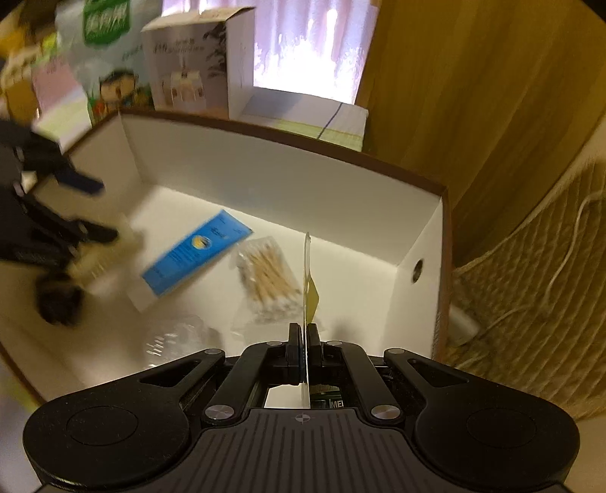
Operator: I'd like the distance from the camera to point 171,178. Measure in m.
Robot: 0.295 m
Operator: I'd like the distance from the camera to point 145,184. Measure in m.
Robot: 0.314 m
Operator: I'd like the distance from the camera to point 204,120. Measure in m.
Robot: 0.215 m
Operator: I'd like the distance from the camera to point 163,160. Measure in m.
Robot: 0.273 m
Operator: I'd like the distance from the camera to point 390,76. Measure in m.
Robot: 0.405 m
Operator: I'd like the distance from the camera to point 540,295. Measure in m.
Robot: 0.378 m
